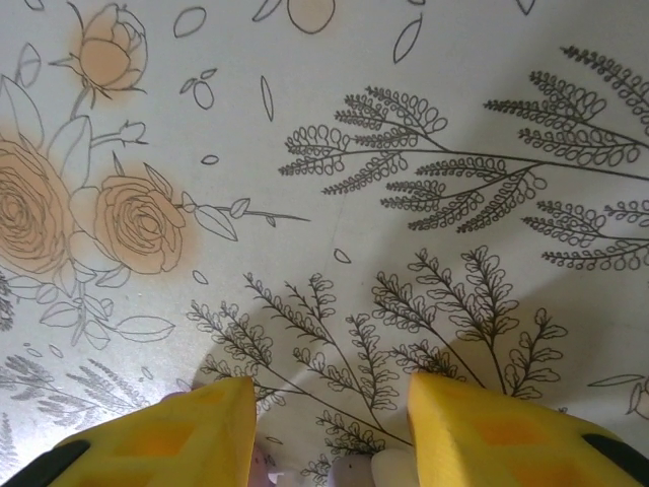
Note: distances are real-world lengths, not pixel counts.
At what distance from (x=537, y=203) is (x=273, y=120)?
2.11 inches

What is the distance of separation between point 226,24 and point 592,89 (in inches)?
2.64

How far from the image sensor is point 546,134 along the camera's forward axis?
0.224ft

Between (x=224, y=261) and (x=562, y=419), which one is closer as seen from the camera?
(x=562, y=419)

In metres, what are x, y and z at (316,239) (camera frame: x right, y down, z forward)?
(-0.002, -0.001, 0.087)

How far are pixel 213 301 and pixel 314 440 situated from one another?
4.7cm

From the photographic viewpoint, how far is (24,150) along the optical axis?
0.102 meters

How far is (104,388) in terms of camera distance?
12.5 centimetres

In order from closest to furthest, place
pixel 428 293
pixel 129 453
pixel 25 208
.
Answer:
pixel 129 453 < pixel 428 293 < pixel 25 208

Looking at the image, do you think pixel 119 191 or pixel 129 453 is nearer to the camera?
pixel 129 453

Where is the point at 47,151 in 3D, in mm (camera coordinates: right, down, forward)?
(-72, -23, 100)

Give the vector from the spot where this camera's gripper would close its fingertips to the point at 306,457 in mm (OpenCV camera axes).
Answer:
(-7, 24, 16)

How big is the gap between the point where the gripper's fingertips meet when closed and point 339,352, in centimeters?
1.0

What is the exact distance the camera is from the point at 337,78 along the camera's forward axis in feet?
0.245

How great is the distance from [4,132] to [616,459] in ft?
0.480

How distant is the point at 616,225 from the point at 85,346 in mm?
140

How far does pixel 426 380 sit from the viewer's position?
0.277 ft

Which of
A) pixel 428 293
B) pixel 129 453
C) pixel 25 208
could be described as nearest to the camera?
pixel 129 453

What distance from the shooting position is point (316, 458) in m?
0.108

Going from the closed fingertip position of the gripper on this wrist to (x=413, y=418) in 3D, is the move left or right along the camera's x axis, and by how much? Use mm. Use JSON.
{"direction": "right", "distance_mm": 18}

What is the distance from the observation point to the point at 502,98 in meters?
0.068

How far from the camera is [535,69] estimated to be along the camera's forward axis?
0.065 metres

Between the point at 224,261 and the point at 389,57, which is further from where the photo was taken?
the point at 224,261

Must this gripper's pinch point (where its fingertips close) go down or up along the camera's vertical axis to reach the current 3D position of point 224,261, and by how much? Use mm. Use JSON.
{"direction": "up", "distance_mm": 31}

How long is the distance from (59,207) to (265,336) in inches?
2.58

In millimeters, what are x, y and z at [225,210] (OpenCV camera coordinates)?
(-23, -7, 91)

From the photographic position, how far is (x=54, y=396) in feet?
0.438
